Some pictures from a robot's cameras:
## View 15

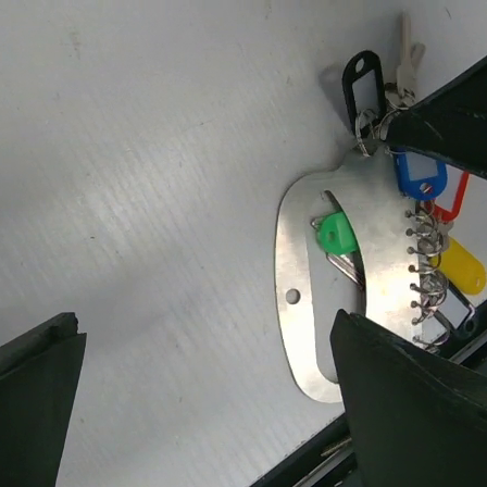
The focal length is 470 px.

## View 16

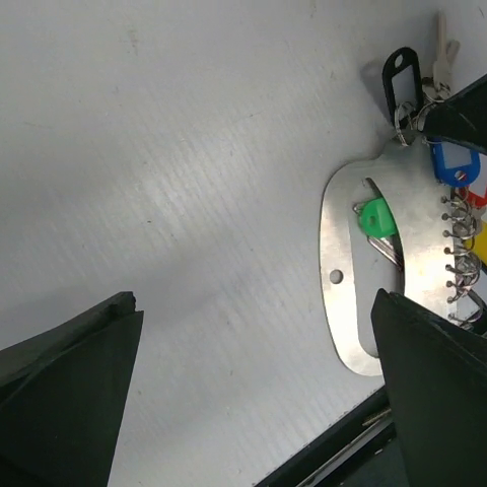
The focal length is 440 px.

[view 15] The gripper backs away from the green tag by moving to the left.
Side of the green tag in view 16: right.
